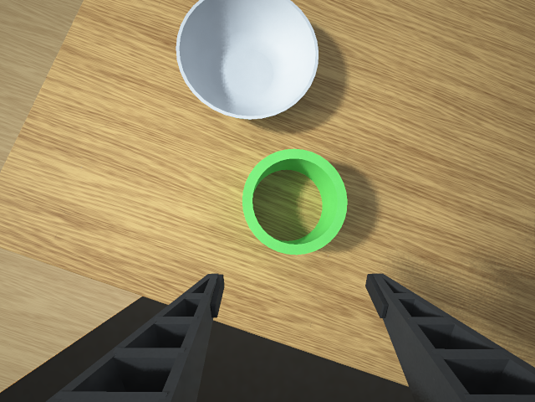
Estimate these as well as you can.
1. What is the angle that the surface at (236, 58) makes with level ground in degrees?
0
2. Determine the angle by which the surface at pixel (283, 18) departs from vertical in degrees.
31
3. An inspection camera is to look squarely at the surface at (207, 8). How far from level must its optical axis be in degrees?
23
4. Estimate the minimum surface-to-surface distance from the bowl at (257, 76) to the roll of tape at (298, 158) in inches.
1.4
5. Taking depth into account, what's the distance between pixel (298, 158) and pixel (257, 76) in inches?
4.6
